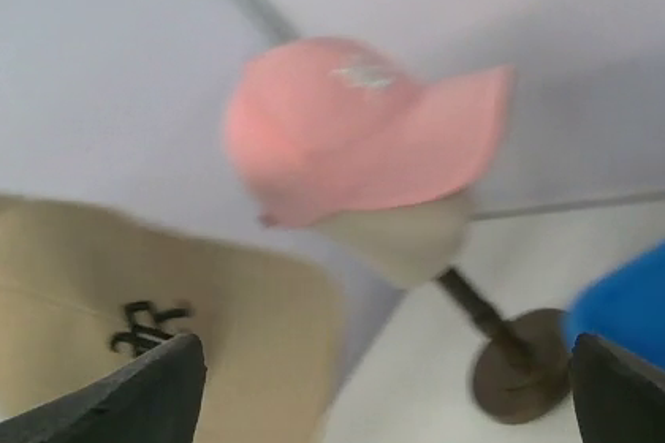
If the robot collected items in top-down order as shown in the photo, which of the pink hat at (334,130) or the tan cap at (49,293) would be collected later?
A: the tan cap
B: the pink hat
A
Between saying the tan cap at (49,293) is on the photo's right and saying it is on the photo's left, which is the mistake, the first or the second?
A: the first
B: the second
A
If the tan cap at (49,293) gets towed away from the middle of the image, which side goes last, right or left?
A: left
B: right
B
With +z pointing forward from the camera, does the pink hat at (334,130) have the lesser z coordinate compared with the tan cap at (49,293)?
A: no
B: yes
A
